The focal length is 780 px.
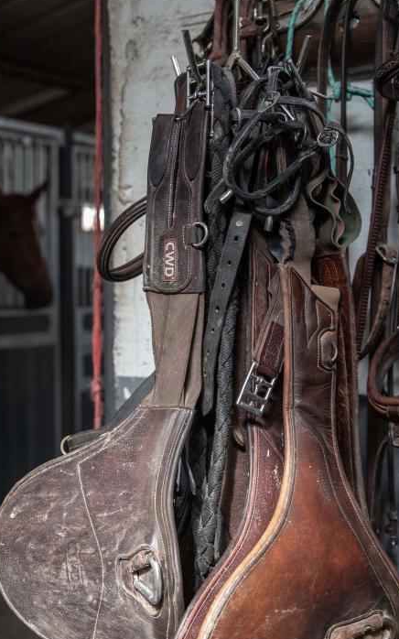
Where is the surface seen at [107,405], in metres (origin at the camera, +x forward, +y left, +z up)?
(1.46, 0.17, -0.16)

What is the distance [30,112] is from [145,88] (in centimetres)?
645

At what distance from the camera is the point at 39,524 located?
1.02 m

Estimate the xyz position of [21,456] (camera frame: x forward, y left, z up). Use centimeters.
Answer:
(426, 98, -75)

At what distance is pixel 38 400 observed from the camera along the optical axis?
14.5ft

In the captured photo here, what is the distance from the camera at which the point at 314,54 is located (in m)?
1.21

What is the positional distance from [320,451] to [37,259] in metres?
3.48

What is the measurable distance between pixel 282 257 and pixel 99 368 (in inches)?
23.7

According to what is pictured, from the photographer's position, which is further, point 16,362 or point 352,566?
point 16,362

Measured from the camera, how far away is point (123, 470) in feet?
3.20

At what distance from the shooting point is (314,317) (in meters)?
0.92

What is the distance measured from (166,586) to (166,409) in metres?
0.21

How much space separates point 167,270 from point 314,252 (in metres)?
0.18

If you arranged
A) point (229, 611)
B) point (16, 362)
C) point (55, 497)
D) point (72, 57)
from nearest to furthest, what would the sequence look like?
point (229, 611) < point (55, 497) < point (16, 362) < point (72, 57)

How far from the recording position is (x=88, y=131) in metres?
8.21

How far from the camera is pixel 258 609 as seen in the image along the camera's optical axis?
2.74ft

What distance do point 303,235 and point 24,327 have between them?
360cm

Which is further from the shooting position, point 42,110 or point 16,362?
point 42,110

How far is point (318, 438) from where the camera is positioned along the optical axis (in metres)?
0.92

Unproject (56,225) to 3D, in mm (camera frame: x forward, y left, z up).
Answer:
(4638, 846, 553)

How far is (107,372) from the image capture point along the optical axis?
1.45m

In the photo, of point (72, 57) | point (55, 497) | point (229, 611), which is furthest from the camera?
point (72, 57)
